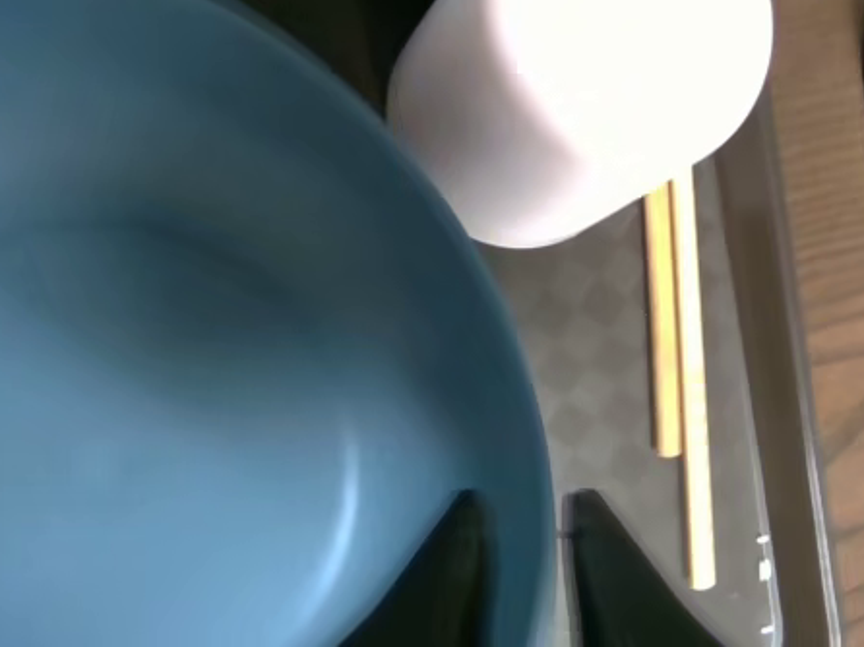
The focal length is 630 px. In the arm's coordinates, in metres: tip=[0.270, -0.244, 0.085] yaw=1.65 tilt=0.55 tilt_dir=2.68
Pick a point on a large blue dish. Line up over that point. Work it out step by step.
Large blue dish: at (214, 384)
Where the gripper would land: (425, 420)
Error right in the picture ≈ -0.053 m
Error up in the picture ≈ 0.012 m
Picture right, in the arm's axes = (cos(yaw), sin(yaw)) = (cos(1.65), sin(1.65)) = (-0.079, 0.997)
Picture up, in the arm's axes = (-sin(yaw), cos(yaw)) = (-0.997, -0.079)
Move = error right * picture right + error up * picture up = -0.053 * (-0.079, 0.997) + 0.012 * (-0.997, -0.079) = (-0.008, -0.054) m
Target = tip + move = (0.270, -0.244) + (-0.008, -0.054) = (0.262, -0.298) m
Distance to move = sqrt((-0.008)^2 + (-0.054)^2) = 0.055 m
Already lined up (within 0.02 m)? 0.055 >= 0.02, so no
